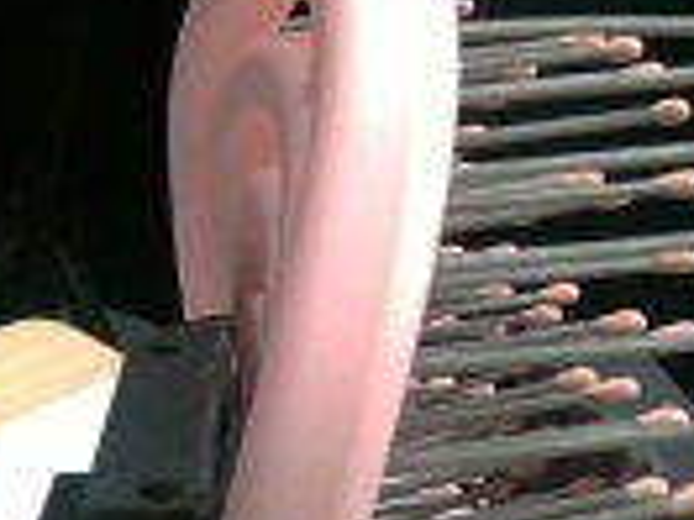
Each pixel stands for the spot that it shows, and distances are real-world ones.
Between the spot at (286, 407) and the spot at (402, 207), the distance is 0.013 m.
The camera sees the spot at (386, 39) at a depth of 0.067 m.
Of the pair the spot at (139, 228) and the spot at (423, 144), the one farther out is the spot at (139, 228).
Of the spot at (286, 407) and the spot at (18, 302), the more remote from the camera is the spot at (18, 302).
